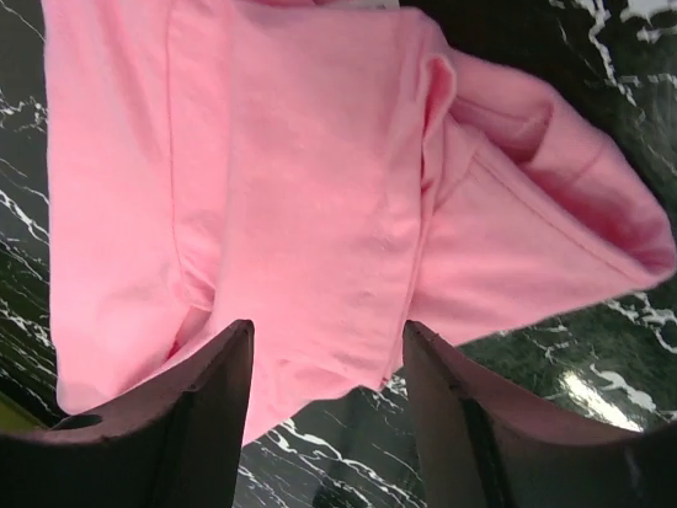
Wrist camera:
Say whether pixel (118, 165) is located less than 62 centimeters from the camera that shot this. (yes/no) yes
How much larger is the depth of pixel (619, 210) than that of pixel (522, 406), in centimeters? Just the number. 7.6
Give me the depth of pixel (400, 215). Use centimeters. Just the number. 18.4
Would pixel (350, 108) be more than 42 centimeters from the camera in this shot? (yes/no) no
